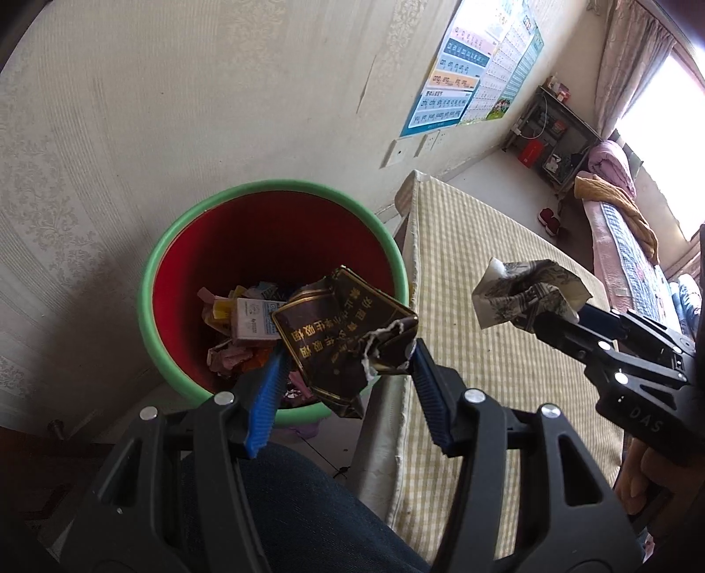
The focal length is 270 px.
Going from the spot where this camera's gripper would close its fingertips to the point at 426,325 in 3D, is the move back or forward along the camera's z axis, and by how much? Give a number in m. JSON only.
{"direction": "forward", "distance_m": 0.136}

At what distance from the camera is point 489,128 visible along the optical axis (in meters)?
1.188

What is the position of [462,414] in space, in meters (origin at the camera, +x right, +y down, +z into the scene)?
(0.034, 0.041, 0.069)

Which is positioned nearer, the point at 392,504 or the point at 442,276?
the point at 392,504

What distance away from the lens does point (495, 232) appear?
39.0cm

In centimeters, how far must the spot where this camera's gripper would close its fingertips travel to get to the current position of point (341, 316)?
2.5

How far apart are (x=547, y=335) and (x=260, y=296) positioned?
0.358 meters

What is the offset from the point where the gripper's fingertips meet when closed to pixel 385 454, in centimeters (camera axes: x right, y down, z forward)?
(3.0, 11.4, 6.0)

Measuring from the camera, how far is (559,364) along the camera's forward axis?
28.8 cm

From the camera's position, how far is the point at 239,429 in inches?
2.58

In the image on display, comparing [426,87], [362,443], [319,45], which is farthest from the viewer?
[426,87]

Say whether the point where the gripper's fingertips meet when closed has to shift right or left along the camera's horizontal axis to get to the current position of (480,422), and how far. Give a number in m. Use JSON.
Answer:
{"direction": "right", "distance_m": 0.036}

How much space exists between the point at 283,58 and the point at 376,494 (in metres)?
0.446

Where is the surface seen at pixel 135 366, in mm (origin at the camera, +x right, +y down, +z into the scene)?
(-438, 182, 402)

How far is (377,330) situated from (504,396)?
24.0cm

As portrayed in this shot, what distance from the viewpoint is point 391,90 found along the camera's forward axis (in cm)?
41.9

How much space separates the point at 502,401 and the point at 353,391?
0.776 feet

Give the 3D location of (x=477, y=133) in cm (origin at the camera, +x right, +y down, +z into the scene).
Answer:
(60.9, -68.8, 107.1)

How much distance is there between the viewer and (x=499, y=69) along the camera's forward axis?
2.173ft

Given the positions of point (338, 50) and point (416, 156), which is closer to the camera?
point (338, 50)

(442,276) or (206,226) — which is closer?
(206,226)

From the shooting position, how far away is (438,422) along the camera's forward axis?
72 mm

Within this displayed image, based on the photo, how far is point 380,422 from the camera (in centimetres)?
20.7

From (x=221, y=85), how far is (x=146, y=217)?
6.91 inches

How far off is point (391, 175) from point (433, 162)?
0.296m

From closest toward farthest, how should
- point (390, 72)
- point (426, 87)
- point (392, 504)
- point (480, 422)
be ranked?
point (480, 422)
point (392, 504)
point (390, 72)
point (426, 87)

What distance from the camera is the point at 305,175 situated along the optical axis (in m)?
0.452
